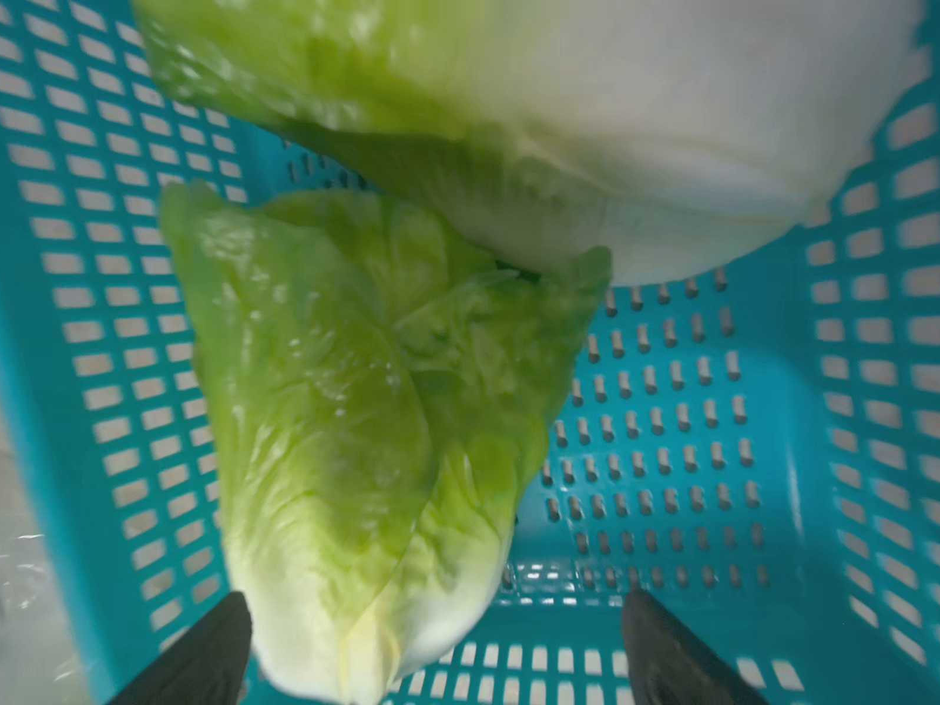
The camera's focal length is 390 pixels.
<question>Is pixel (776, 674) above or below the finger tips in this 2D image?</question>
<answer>below</answer>
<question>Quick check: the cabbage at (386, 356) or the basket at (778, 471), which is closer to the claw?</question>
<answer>the cabbage</answer>
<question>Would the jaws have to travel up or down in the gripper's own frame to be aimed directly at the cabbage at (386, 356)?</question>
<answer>up</answer>
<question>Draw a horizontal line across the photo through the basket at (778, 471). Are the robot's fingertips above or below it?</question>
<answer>below</answer>
